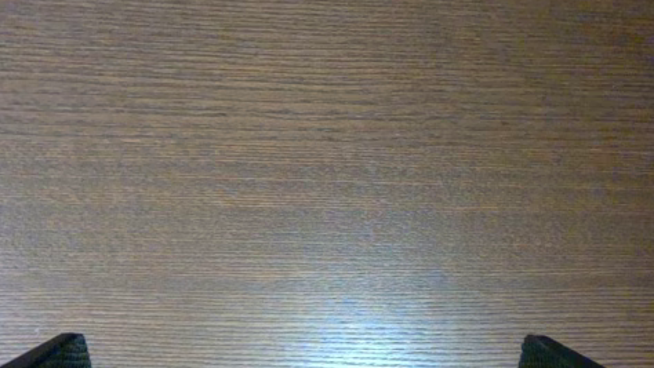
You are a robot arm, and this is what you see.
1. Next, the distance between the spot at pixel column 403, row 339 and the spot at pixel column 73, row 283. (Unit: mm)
Somewhere around 191 millimeters.
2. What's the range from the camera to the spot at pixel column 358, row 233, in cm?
That's 25.4 centimeters.
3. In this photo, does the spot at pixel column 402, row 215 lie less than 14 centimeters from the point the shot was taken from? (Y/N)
N
